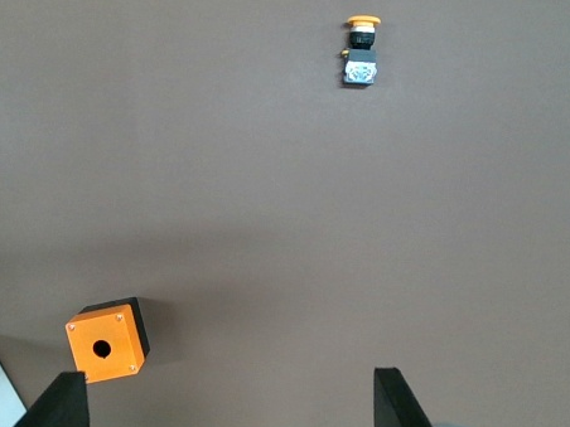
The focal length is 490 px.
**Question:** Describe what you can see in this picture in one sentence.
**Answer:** An orange and black box with a hole in its face sits at the lower left of a plain grey surface, a push-button switch part with an orange top lies near the top, and dark gripper fingers show at the bottom edge.

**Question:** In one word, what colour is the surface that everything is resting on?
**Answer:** Grey

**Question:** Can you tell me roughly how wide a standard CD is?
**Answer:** About 12 centimetres

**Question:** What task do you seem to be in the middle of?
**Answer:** Possibly assembling a push-button switch

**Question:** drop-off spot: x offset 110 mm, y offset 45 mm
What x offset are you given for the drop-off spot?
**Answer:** The x offset for the drop-off spot is 110 mm.

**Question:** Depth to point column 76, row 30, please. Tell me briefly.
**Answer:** Roughly 57.7 cm from the viewpoint.

